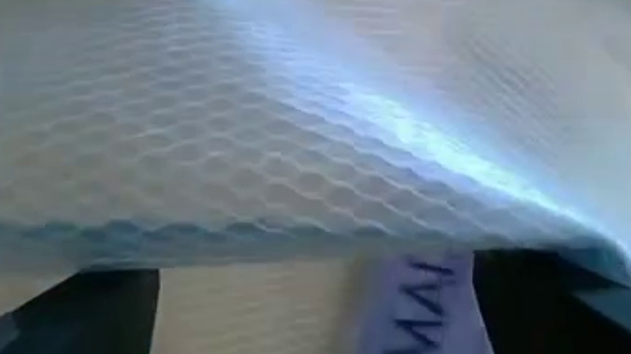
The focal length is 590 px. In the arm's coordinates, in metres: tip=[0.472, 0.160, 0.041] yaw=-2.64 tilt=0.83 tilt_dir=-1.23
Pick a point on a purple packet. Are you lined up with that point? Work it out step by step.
Purple packet: at (424, 333)
Where the gripper would land, going straight down: (272, 317)
Gap right in the picture ≈ 0.041 m
Gap up in the picture ≈ -0.003 m
Picture right, in the arm's axes = (cos(yaw), sin(yaw)) = (cos(-2.64), sin(-2.64)) = (-0.877, -0.481)
Picture up, in the arm's axes = (-sin(yaw), cos(yaw)) = (0.481, -0.877)
Move = gap right × picture right + gap up × picture up = 0.041 × (-0.877, -0.481) + (-0.003) × (0.481, -0.877) = (-0.037, -0.017) m
New position = tip + move = (0.472, 0.160) + (-0.037, -0.017) = (0.435, 0.143) m
Length of the move = √((-0.037)² + (-0.017)²) = 0.041 m
Lined up (within 0.02 m)? 0.041 ≥ 0.02, so no
